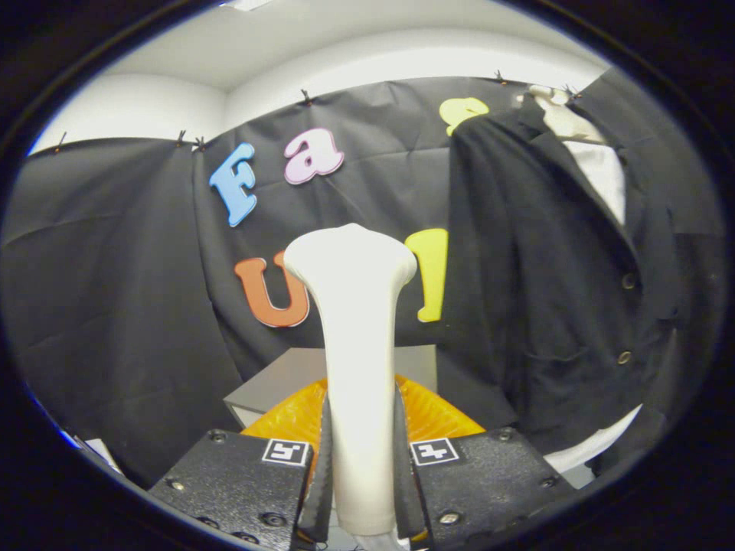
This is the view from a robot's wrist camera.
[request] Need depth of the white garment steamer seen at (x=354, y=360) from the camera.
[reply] Around 4.3 inches
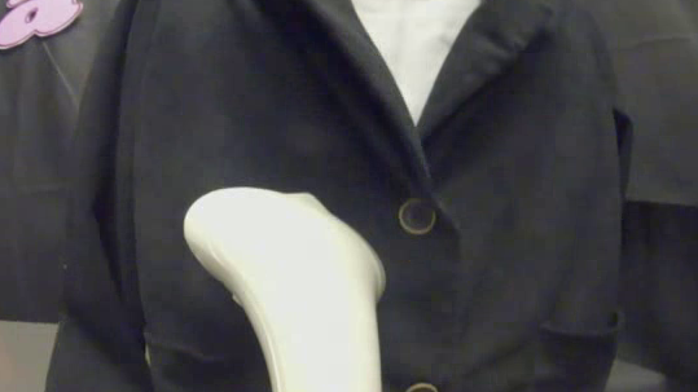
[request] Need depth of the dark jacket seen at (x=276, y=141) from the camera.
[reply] Around 9.2 inches
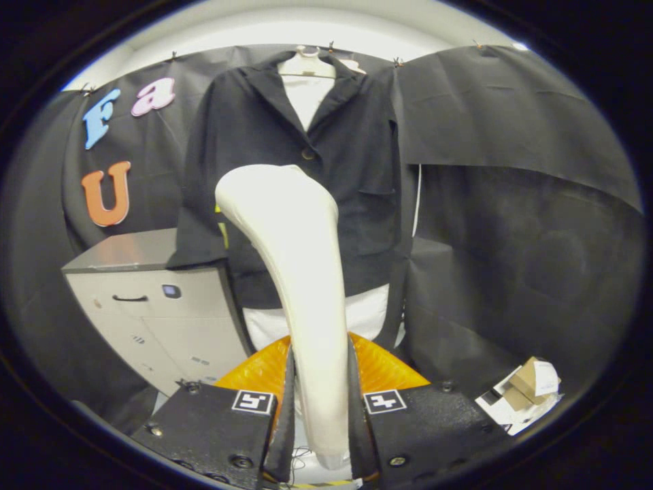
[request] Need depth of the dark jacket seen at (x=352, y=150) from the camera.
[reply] Around 15.7 inches
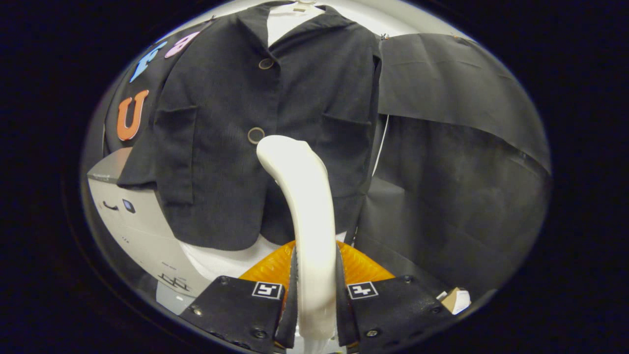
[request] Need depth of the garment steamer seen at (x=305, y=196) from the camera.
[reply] Around 4.7 inches
